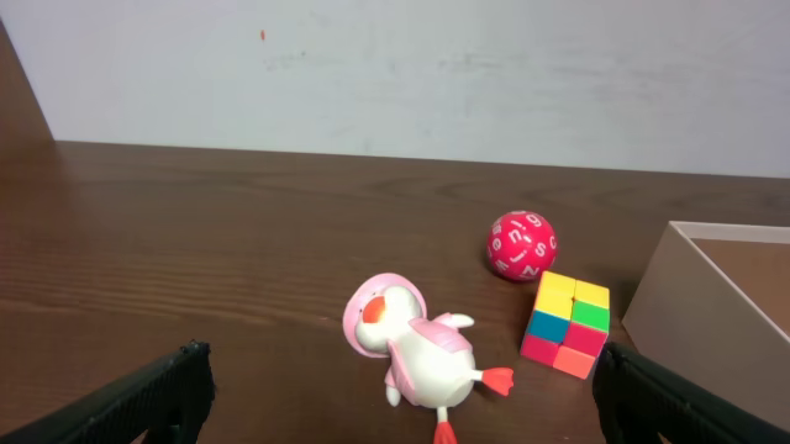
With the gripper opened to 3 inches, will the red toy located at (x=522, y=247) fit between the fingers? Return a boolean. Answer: true
